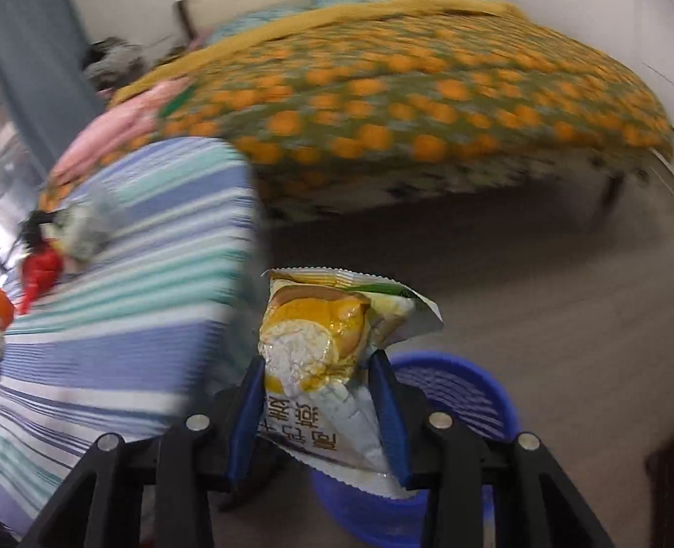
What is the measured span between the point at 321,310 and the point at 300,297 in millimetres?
14

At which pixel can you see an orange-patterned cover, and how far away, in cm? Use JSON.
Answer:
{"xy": [415, 96], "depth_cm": 44.4}

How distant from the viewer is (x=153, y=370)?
0.184m

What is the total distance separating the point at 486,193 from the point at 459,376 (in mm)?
691

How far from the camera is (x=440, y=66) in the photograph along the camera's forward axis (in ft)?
1.466

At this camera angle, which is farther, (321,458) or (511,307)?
(511,307)

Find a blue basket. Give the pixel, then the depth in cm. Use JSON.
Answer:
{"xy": [455, 390], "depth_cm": 41.2}

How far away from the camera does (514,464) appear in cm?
5.7

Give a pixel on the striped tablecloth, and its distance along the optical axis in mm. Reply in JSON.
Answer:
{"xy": [132, 310], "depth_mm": 224}

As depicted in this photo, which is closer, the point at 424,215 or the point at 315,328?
the point at 315,328

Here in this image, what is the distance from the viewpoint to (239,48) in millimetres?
849

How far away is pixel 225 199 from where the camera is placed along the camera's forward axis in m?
0.289

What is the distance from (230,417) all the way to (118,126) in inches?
27.31

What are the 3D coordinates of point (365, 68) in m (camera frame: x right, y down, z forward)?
(0.057, -0.366, 0.456)

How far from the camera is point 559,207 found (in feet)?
2.554

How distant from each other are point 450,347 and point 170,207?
0.586 metres

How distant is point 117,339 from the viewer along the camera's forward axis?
20.8 centimetres

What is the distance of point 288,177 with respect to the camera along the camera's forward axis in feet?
1.631

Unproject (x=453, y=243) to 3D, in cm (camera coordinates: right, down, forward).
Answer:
(31.0, -8.3, 77.0)

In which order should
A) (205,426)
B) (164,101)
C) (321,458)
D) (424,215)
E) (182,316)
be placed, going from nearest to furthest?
(205,426), (321,458), (182,316), (164,101), (424,215)
